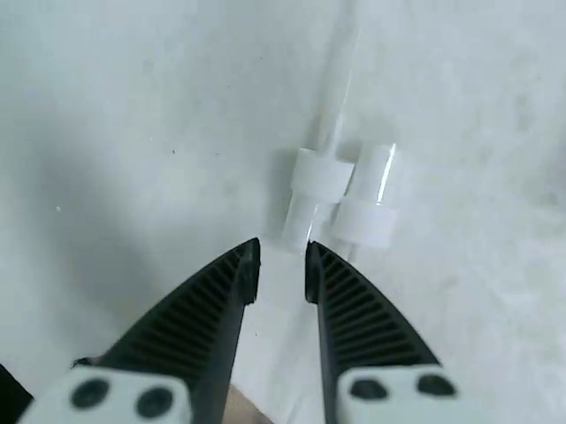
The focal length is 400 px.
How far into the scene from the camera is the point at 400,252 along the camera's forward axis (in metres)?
0.179

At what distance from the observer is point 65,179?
0.228m

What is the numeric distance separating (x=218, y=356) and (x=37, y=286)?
196 millimetres

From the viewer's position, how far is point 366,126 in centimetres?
18.0

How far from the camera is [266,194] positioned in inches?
7.66

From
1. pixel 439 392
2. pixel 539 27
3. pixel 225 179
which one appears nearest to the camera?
pixel 439 392

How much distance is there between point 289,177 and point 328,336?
4.23 inches

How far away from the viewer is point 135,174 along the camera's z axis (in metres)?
0.215

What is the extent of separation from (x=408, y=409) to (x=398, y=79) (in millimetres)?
142

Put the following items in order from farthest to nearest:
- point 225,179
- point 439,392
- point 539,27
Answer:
1. point 225,179
2. point 539,27
3. point 439,392

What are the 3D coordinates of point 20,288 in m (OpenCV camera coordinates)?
(-0.164, 0.046, 0.242)

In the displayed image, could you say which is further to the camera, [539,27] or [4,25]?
[4,25]

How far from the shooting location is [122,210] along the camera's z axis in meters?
0.218

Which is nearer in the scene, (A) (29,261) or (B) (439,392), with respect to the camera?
(B) (439,392)

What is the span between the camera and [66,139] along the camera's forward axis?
22.6 cm

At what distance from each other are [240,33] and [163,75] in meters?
0.047

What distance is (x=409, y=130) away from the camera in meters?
0.175

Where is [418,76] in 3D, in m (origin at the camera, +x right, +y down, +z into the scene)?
(0.055, -0.059, 0.173)

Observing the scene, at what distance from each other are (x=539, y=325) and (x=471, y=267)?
1.39 inches

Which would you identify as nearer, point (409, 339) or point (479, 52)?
point (409, 339)

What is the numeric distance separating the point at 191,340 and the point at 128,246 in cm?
14.4

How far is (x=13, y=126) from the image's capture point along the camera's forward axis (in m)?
0.236

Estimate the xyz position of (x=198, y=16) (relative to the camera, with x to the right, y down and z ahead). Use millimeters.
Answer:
(-47, -98, 201)
